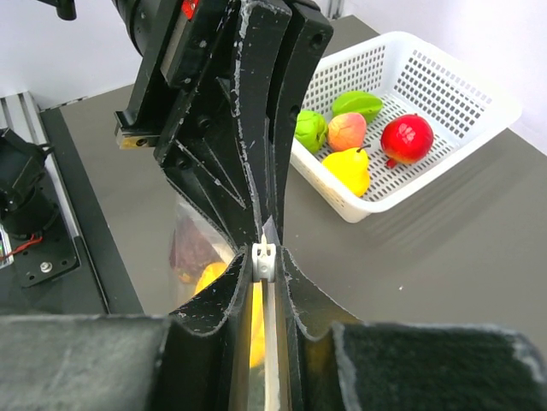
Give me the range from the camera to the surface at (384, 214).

The camera is separated from the surface at (384, 214) by 20.2 in.

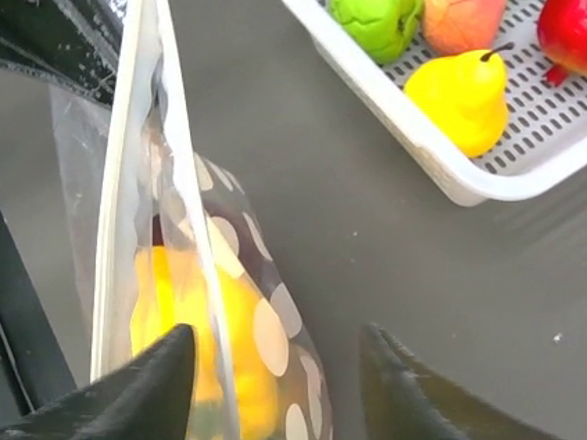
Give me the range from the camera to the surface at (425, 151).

The camera is separated from the surface at (425, 151) by 12.6 in.

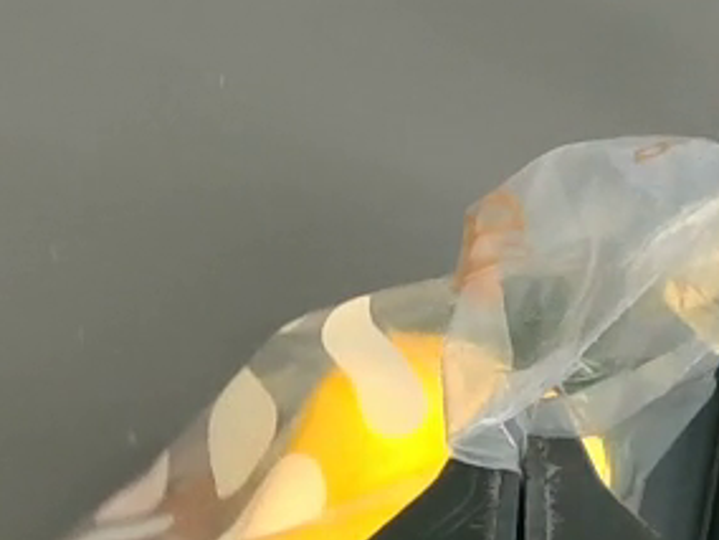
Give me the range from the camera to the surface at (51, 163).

The camera is separated from the surface at (51, 163) by 16.4 in.

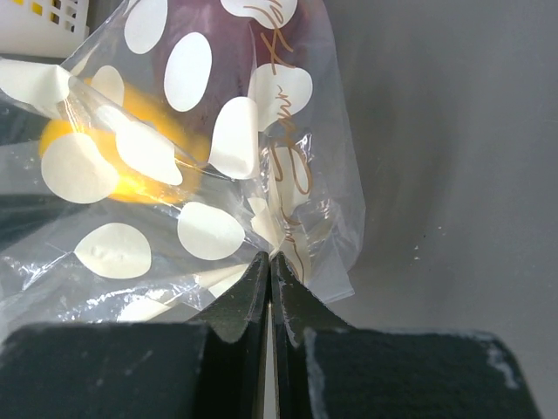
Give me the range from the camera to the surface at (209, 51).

The camera is separated from the surface at (209, 51) by 6.0 in.

